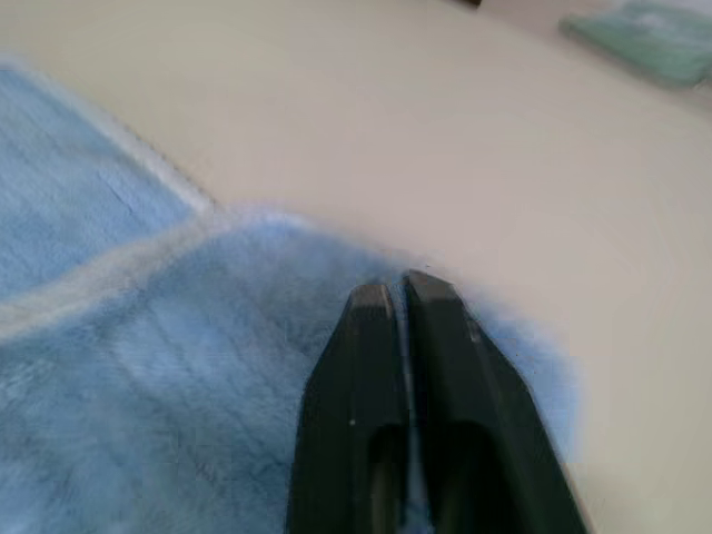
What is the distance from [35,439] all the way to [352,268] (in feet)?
0.263

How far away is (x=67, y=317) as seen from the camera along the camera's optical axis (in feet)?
0.314

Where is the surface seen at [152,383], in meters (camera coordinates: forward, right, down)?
(0.091, -0.041, 0.024)

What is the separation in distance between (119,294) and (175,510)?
4.9cm

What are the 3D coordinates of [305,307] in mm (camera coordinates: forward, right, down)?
(105, -11, 10)

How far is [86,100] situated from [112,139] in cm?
3.6

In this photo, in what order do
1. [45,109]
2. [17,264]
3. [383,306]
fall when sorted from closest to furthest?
[383,306]
[17,264]
[45,109]

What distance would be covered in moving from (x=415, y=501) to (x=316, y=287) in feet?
0.172

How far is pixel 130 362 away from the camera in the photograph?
93mm

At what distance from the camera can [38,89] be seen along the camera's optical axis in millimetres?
183

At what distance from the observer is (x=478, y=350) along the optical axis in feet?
0.225

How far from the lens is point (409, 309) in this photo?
83 millimetres

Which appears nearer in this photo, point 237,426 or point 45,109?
point 237,426

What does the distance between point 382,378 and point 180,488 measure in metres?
0.047

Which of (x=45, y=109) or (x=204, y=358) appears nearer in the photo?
(x=204, y=358)

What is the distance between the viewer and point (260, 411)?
0.089m

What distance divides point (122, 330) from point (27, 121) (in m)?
0.122

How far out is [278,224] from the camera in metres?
0.125

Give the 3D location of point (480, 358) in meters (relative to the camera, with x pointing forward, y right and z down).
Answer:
(0.067, 0.020, 0.014)

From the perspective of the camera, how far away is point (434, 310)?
0.076 metres

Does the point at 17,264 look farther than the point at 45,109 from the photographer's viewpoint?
No

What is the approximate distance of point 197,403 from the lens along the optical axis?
8.9 centimetres

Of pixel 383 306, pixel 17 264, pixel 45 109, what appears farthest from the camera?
pixel 45 109
